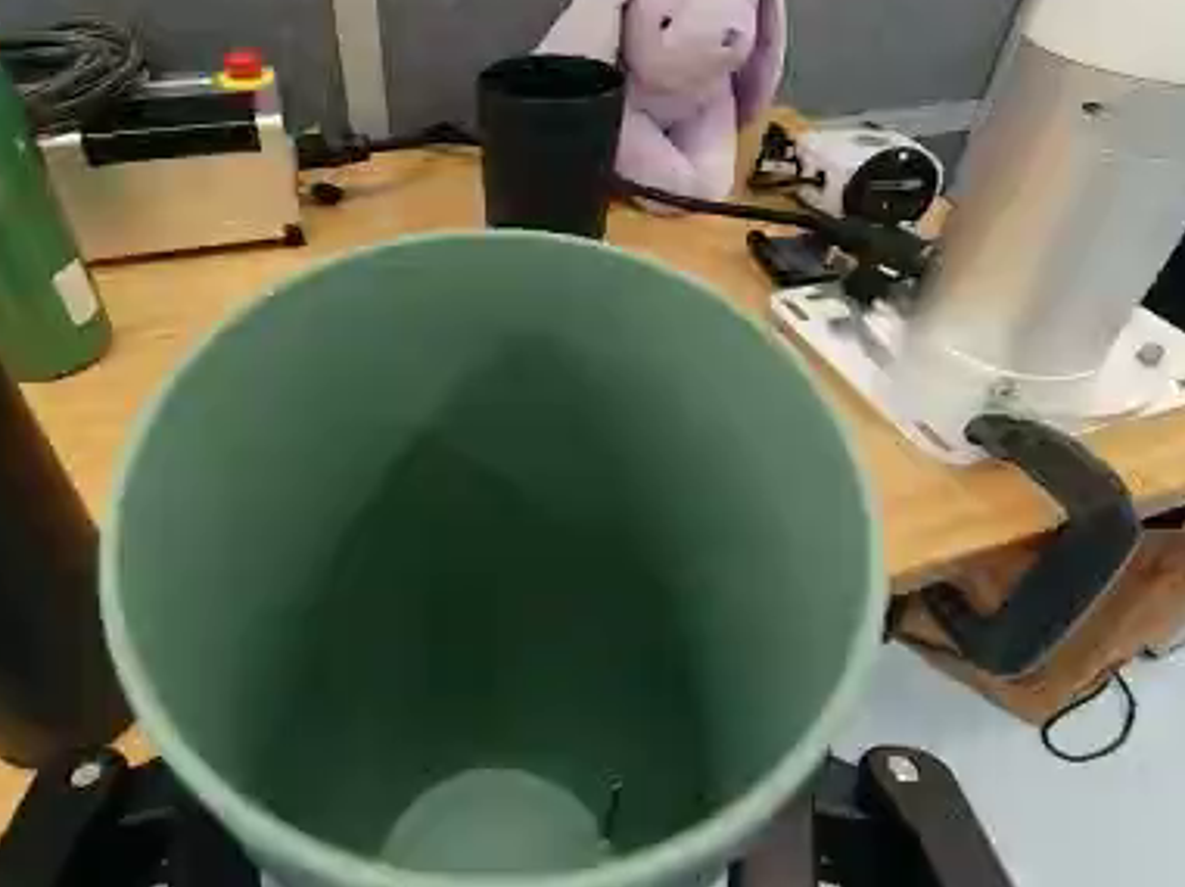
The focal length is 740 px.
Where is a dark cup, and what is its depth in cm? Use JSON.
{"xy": [552, 107], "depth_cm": 39.3}
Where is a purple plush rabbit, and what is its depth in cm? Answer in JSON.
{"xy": [682, 7], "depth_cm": 55.8}
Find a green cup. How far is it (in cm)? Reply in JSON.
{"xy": [496, 589], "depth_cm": 16.1}
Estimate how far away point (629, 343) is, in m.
0.111
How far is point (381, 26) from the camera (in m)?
0.695
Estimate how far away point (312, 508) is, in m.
0.122
